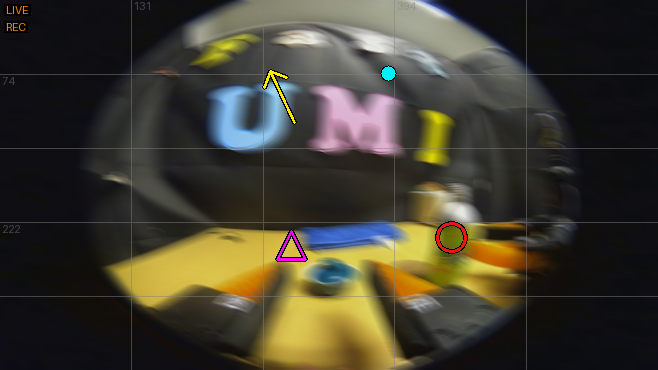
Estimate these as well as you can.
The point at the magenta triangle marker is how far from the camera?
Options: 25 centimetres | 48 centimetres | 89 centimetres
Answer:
48 centimetres
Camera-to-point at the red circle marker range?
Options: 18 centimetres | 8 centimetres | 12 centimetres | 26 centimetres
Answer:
18 centimetres
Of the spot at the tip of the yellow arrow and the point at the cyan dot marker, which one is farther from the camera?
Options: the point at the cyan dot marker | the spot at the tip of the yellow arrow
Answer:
the point at the cyan dot marker
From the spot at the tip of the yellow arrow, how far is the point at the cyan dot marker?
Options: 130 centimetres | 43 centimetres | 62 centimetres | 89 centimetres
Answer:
62 centimetres
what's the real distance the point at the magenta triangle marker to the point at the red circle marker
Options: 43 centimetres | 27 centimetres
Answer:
43 centimetres
